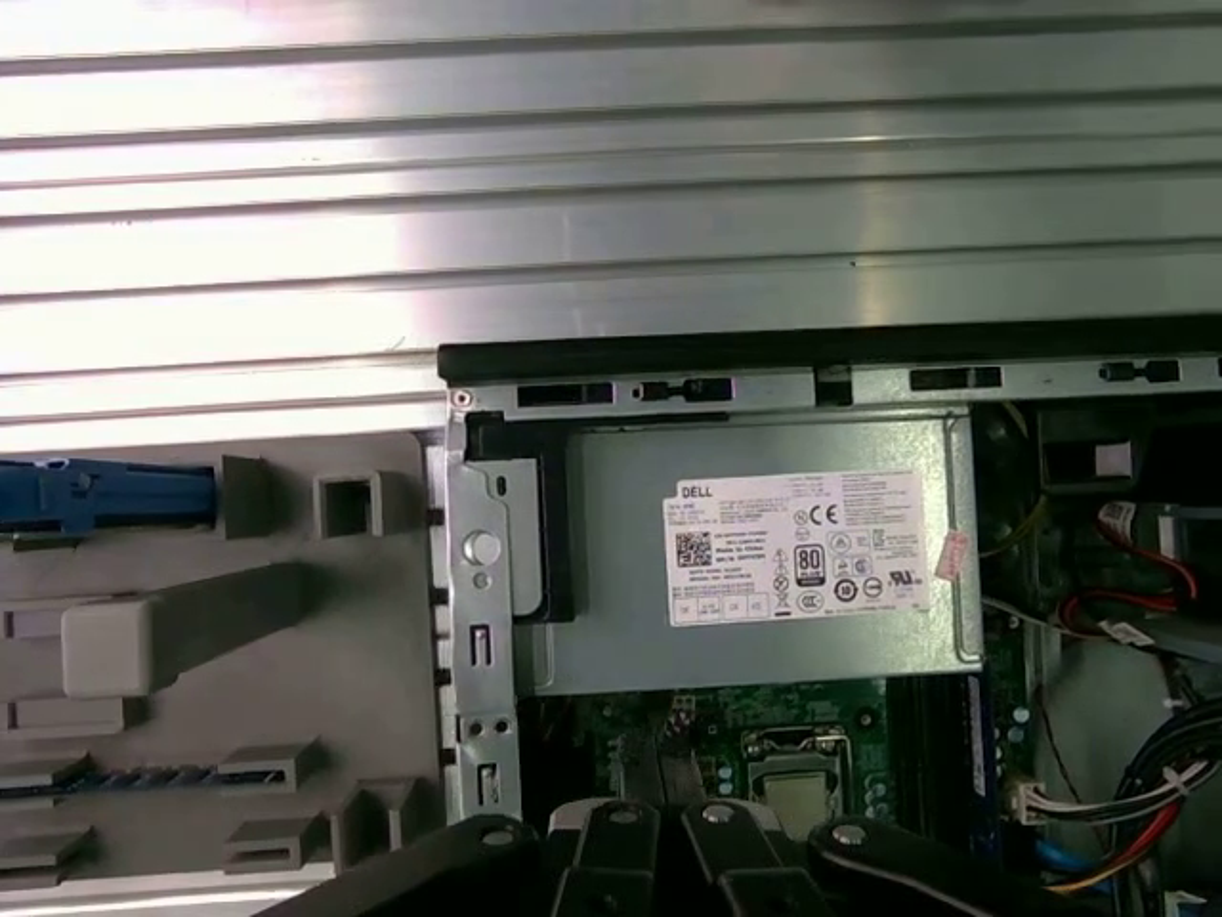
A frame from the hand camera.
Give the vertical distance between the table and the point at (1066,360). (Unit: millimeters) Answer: Its height is 164 mm.
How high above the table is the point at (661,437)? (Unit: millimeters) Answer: Its height is 156 mm.
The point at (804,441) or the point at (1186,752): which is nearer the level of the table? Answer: The point at (1186,752) is lower.
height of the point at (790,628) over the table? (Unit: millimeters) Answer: Its height is 153 mm.
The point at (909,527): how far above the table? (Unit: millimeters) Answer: It's 154 mm up.
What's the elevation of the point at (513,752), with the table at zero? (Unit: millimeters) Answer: Its height is 165 mm.
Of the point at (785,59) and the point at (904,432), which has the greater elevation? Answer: The point at (904,432) is higher.
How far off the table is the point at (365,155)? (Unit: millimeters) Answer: Its height is 0 mm.
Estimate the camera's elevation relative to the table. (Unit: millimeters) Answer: The camera is at 375 mm.
